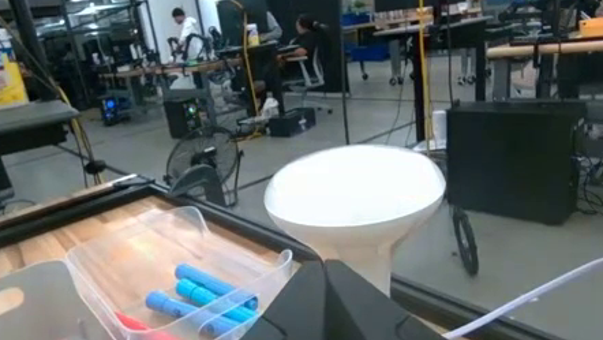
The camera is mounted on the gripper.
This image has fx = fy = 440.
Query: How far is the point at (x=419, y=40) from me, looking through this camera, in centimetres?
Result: 275.9 centimetres, roughly.
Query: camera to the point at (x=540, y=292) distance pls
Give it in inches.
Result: It's about 12.9 inches away.
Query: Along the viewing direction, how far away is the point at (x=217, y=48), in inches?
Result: The depth is 187.3 inches.
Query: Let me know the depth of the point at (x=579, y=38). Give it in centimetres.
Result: It's about 231.6 centimetres away.
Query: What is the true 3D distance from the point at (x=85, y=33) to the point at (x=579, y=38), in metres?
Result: Close to 4.936 metres.
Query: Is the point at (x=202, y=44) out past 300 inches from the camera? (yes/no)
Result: No.
